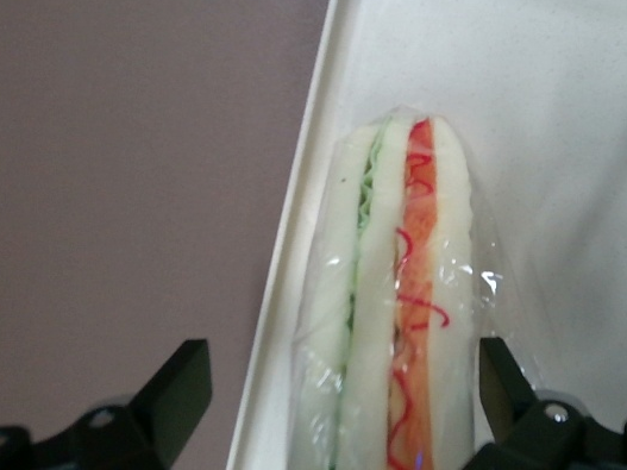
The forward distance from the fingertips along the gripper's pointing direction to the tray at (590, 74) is 1.5 inches.
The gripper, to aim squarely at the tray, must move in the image up.
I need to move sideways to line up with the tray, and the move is 3.7 inches to the right.
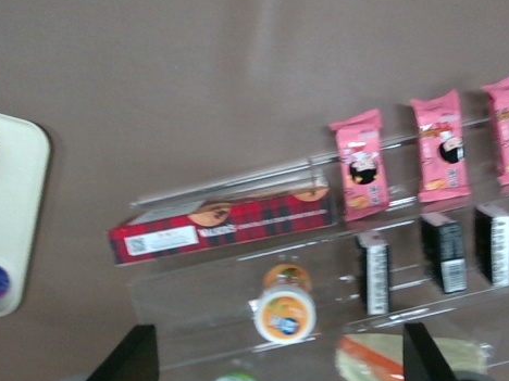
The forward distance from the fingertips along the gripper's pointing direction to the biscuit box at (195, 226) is 11.0 inches.
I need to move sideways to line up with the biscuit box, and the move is 4.4 inches to the left.
